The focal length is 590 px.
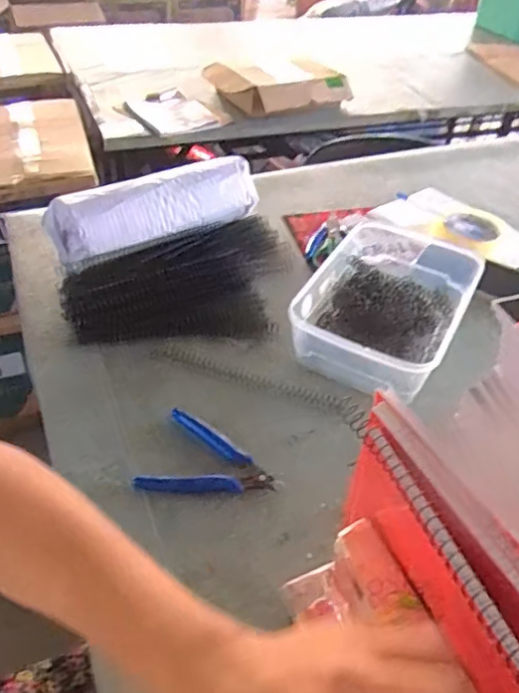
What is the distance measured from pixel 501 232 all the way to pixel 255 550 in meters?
0.584

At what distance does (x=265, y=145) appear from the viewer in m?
1.589

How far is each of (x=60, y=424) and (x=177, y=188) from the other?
33.4 cm

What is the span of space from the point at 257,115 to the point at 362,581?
1381mm

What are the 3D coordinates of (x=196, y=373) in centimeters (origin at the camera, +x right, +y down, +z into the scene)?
(-6.7, 2.9, 62.5)

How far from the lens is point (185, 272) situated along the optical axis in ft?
2.340

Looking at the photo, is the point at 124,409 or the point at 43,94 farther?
the point at 43,94

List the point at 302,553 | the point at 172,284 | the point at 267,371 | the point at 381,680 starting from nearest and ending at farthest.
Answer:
the point at 381,680 < the point at 302,553 < the point at 267,371 < the point at 172,284

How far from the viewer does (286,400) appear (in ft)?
1.967

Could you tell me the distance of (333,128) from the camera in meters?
1.584

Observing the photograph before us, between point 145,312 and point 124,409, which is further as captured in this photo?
point 145,312

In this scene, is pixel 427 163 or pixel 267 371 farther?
pixel 427 163

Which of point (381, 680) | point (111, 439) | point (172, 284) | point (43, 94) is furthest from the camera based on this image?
point (43, 94)

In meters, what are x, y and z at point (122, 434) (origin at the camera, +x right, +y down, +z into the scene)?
(-0.130, 0.084, 0.565)

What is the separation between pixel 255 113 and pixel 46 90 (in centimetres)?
65.7

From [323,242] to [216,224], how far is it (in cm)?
15.8

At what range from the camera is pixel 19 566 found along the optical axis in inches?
13.13

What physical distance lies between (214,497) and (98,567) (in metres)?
0.192

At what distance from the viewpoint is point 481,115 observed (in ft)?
5.696

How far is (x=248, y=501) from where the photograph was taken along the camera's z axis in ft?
1.683

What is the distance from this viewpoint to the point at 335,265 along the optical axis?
2.243 feet

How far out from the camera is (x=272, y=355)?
64.5 centimetres

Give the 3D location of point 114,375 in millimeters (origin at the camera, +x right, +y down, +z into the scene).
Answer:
(-154, 31, 626)
